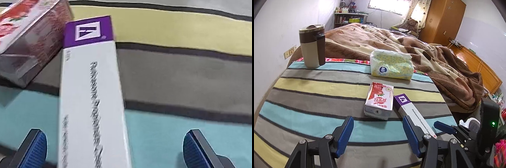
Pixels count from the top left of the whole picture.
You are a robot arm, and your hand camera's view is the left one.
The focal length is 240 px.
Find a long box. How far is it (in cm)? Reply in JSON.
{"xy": [93, 123], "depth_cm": 11.9}
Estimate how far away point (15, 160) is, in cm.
9.0
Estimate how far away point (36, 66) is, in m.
0.171
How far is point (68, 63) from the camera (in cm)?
15.0
